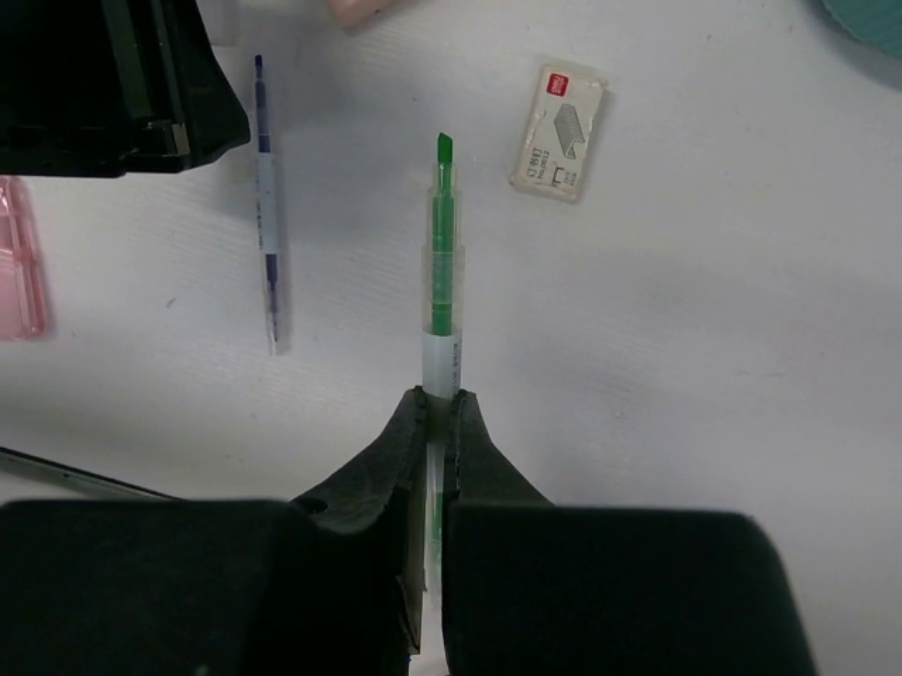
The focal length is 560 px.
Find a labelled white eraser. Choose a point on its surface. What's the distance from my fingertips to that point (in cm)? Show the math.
Where the fingertips would meet: at (441, 405), depth ≈ 14.9 cm
Labelled white eraser: at (571, 90), depth ≈ 24.5 cm
Forward = object depth − fingertip depth = 24.5 − 14.9 = 9.6 cm
Right of the fingertips ≈ 5.4 cm
Down from the fingertips ≈ -12.8 cm
Straight-line distance = √(forward² + right² + down²) = √(9.6² + 5.4² + (-12.8)²) = 16.9 cm
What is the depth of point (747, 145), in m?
0.261
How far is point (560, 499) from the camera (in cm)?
30.1
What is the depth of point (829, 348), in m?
0.278
